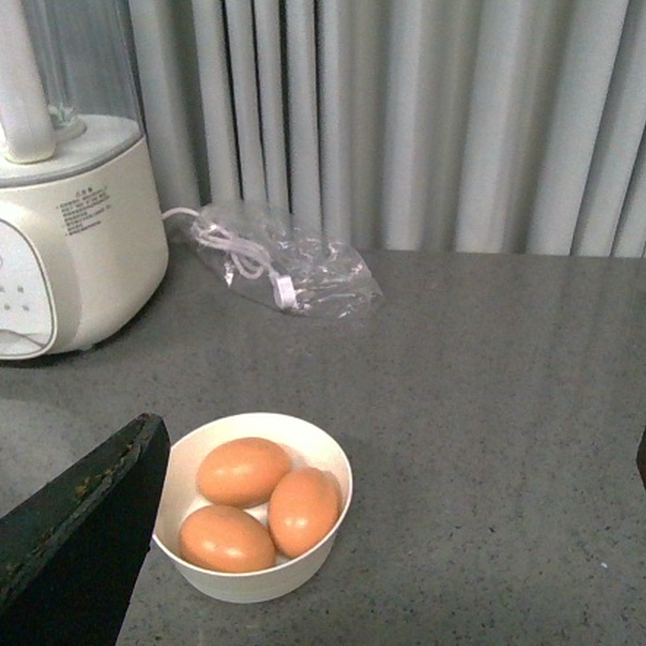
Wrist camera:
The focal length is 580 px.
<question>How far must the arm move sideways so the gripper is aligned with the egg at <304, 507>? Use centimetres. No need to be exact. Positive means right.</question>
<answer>-3</answer>
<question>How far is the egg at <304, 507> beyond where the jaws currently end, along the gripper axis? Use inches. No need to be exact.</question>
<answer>6</answer>
